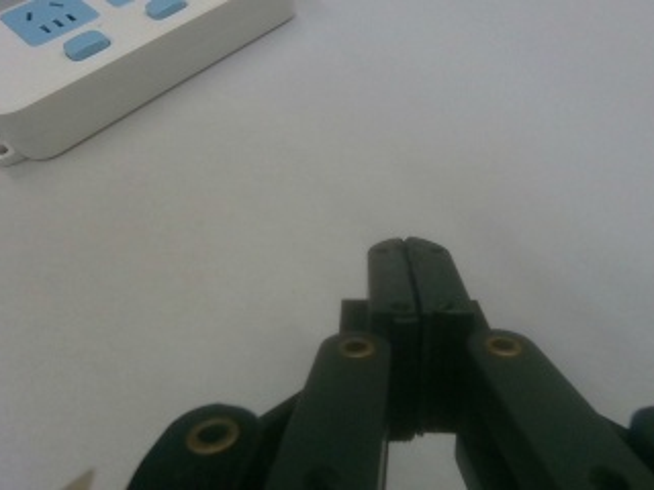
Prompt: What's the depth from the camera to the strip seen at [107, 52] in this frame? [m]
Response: 0.206 m.

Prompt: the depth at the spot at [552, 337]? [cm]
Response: 15.9 cm.

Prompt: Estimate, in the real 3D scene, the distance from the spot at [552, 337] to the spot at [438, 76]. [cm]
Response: 14.8 cm.

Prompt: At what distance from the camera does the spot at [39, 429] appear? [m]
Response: 0.154 m.

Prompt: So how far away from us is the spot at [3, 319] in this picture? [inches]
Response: 6.9 in.

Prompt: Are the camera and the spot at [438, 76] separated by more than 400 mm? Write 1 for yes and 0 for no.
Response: 0

